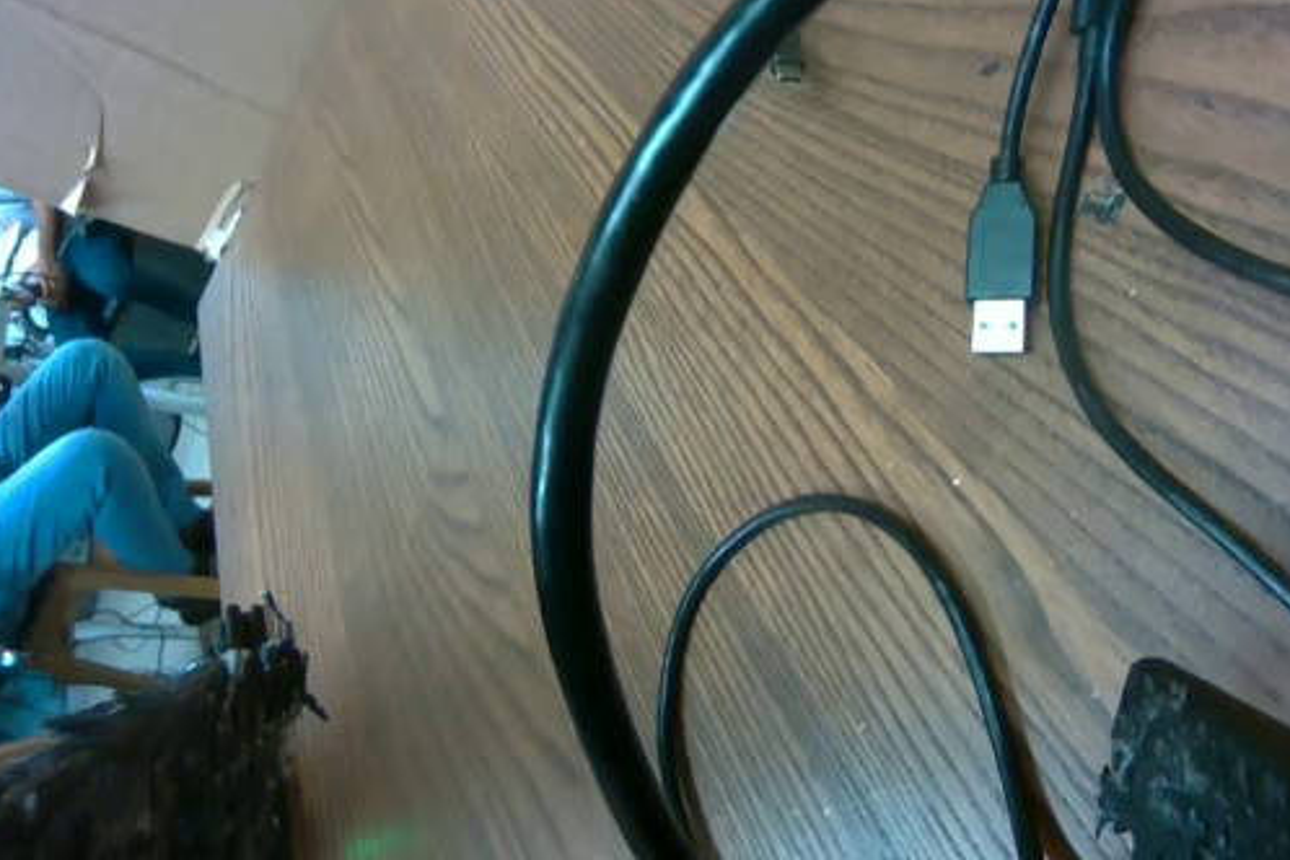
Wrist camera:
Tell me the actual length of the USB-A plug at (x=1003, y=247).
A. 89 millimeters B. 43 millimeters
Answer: B.
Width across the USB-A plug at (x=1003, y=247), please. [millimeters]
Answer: 16 millimeters.
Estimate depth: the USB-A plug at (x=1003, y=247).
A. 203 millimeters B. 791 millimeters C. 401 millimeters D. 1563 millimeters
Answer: A.
